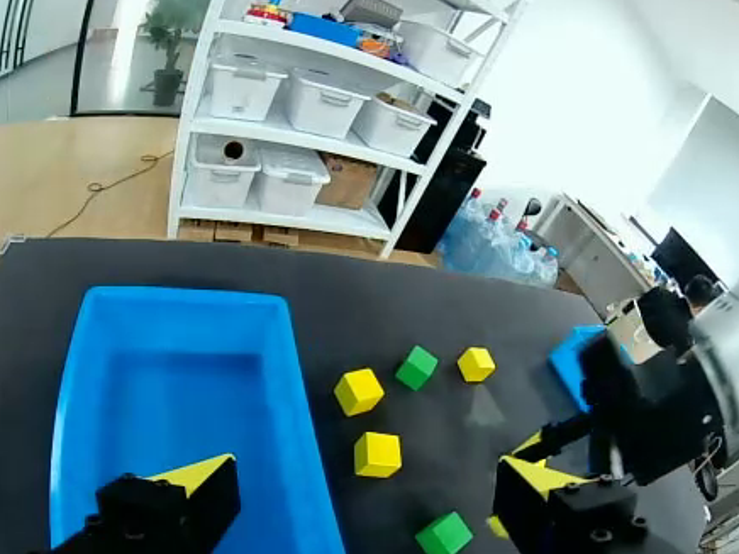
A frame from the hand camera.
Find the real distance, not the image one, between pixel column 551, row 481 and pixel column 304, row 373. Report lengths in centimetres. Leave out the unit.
27.3
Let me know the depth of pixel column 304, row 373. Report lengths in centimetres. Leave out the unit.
32.6
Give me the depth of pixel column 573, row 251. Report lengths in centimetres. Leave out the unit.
290.3
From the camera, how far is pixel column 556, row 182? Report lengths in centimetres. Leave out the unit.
263.9
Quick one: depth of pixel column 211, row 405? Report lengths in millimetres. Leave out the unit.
260
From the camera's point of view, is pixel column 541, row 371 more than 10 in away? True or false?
true
